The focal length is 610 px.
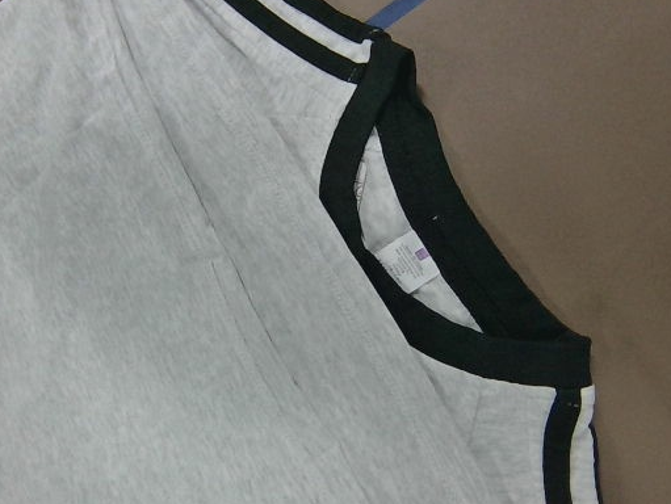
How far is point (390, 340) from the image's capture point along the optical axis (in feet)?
0.994

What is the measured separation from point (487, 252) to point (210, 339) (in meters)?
0.154

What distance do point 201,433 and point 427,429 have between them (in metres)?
0.123

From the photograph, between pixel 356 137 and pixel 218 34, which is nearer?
pixel 356 137

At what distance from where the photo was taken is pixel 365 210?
0.312 metres

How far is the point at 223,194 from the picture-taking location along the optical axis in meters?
0.334

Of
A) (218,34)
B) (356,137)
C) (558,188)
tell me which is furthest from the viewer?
(218,34)

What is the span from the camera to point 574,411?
278 millimetres

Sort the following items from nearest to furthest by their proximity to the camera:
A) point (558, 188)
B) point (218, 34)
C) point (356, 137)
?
point (558, 188) → point (356, 137) → point (218, 34)

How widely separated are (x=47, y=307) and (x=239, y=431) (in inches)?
5.63

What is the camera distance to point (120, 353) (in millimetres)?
347

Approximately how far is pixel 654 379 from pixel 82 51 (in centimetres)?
35.6

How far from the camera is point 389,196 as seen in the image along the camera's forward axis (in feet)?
1.015

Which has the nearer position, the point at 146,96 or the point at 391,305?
the point at 391,305

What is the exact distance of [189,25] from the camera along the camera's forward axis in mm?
345

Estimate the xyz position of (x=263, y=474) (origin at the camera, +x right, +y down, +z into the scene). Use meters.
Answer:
(-0.038, 0.118, 0.320)

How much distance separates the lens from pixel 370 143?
0.313 m

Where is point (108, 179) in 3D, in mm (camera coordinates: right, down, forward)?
(-134, -43, 354)

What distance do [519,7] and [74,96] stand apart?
0.844ft

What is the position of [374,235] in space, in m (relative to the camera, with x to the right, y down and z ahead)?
(0.020, -0.008, 0.310)

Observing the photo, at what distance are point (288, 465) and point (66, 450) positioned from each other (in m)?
0.140

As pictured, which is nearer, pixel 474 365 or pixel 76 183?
pixel 474 365

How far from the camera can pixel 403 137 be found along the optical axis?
30.8cm
